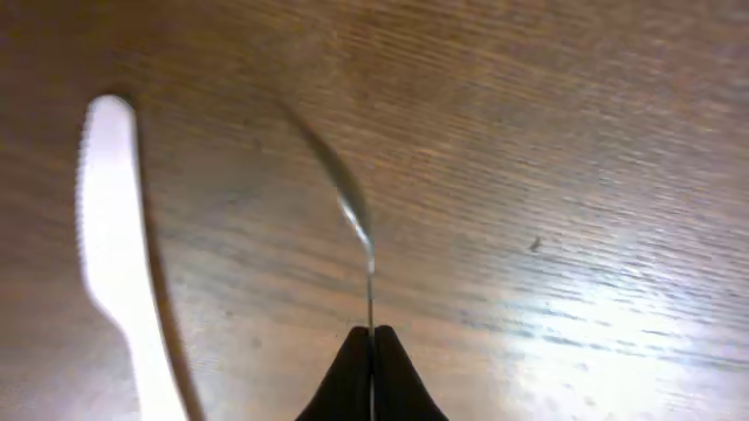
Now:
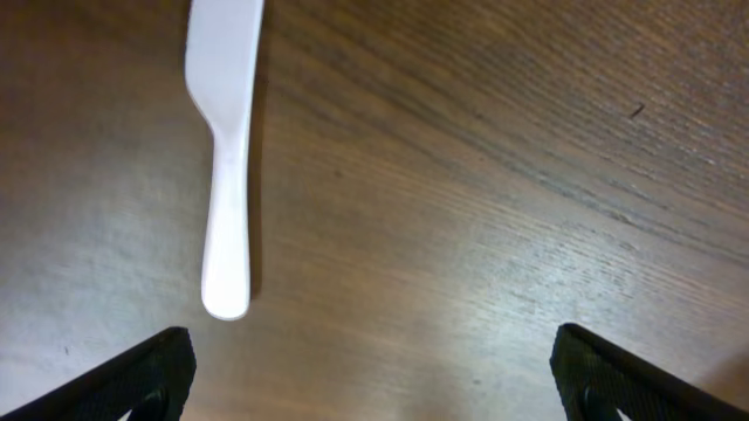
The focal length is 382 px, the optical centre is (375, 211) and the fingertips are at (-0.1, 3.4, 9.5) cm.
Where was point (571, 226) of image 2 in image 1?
[513, 356]
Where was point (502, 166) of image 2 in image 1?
[416, 314]
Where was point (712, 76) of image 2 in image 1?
[598, 201]
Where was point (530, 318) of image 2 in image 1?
out of view
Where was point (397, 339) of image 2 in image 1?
out of view
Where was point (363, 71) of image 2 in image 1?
[253, 255]
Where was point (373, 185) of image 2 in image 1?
[291, 349]
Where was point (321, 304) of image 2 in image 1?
out of view
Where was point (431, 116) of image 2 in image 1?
[327, 281]
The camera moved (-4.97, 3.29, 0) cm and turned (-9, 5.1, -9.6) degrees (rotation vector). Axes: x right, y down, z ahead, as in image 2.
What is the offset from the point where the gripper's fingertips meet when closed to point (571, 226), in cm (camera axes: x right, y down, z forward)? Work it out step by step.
Match in image 1: (513, 356)
Lens distortion: small
Corrected for the turn = (513, 356) rotated by (9, -5.1, 9.6) degrees = (451, 305)
Parallax in x = 451 − 571 = -120 px
Pixels from centre = 451 − 375 = 76 px
Depth = (focal length × move right − pixels from centre × move ahead) / parallax = (382 × (-4.97) − 76 × 0) / (-120) = (-1898.54 − 0) / (-120) = -1898.54 / (-120) = 15.8 cm
Right of the camera = (x − centre x) × depth / focal length = (571 − 375) × 15.8 / 382 = 8.1 cm
Down from the camera = (y − centre y) × depth / focal length = (226 − 211) × 15.8 / 382 = 0.6 cm
From the fingertips = (right, down, depth) − fingertips = (8.1, 0.6, 15.8) − (-0.1, 3.4, 9.5) = (8.2, -2.8, 6.3) cm
Between the fingers? no
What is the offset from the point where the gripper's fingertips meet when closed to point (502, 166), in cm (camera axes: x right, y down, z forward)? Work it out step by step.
Match in image 1: (416, 314)
Lens distortion: small
Corrected for the turn = (416, 314) rotated by (9, -5.1, 9.6) degrees = (369, 254)
Parallax in x = 369 − 502 = -133 px
Pixels from centre = 369 − 375 = -6 px
Depth = (focal length × move right − pixels from centre × move ahead) / parallax = (382 × (-4.97) − (-6) × 0) / (-133) = (-1898.54 − 0) / (-133) = -1898.54 / (-133) = 14.3 cm
Right of the camera = (x − centre x) × depth / focal length = (502 − 375) × 14.3 / 382 = 4.8 cm
Down from the camera = (y − centre y) × depth / focal length = (166 − 211) × 14.3 / 382 = -1.7 cm
From the fingertips = (right, down, depth) − fingertips = (4.8, -1.7, 14.3) − (-0.1, 3.4, 9.5) = (4.9, -5.1, 4.8) cm
Between the fingers? no
